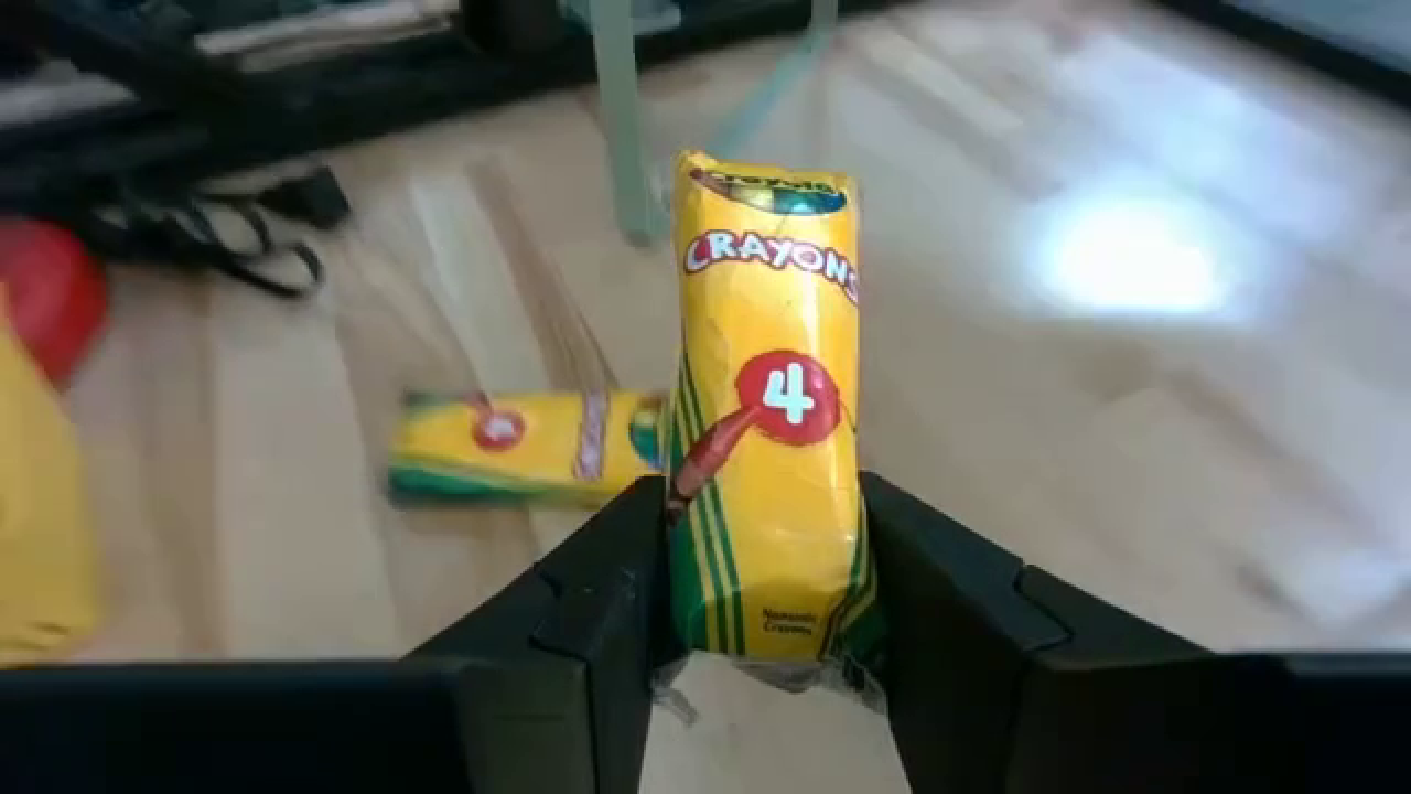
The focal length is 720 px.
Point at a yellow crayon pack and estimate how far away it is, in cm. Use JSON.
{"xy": [772, 561], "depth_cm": 8.6}
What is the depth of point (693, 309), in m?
0.105
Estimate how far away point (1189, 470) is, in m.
0.222
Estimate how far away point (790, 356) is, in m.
0.099
